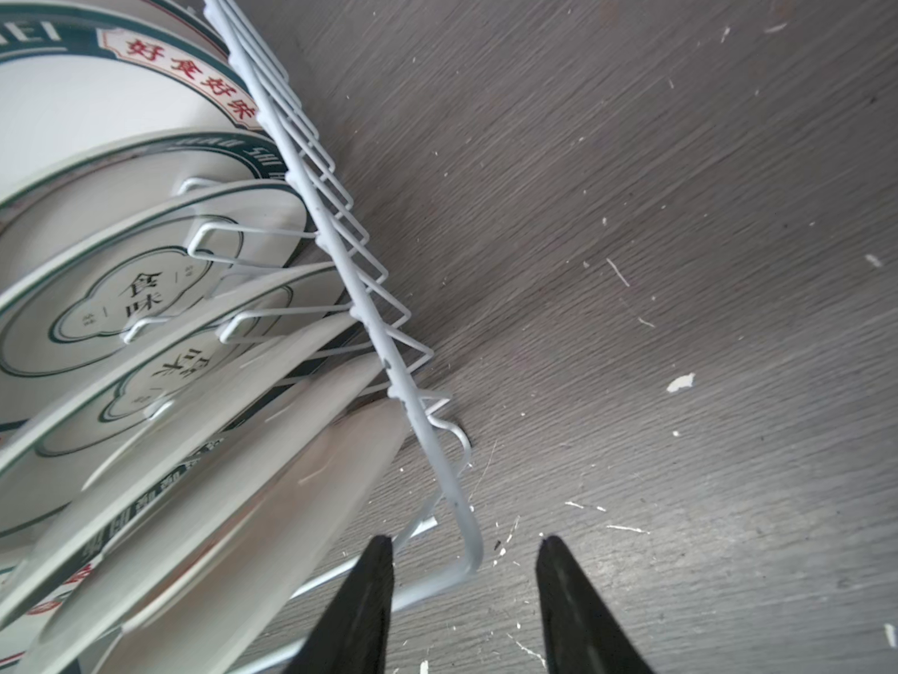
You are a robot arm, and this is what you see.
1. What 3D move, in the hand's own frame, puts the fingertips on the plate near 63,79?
left by 16.4 cm, then up by 10.4 cm, then forward by 11.4 cm
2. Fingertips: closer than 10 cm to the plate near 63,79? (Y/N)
N
